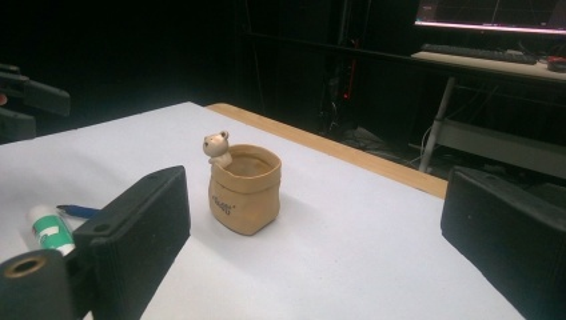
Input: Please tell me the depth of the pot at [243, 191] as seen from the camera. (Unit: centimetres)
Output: 29.0 cm from the camera.
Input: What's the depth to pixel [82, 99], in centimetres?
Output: The depth is 98.4 cm.
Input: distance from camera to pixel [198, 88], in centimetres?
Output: Maybe 140.1 cm.
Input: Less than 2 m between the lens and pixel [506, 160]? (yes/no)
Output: Yes.
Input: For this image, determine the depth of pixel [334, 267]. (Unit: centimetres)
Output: Maybe 28.9 cm.
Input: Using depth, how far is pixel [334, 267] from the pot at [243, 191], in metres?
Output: It's about 0.118 m.
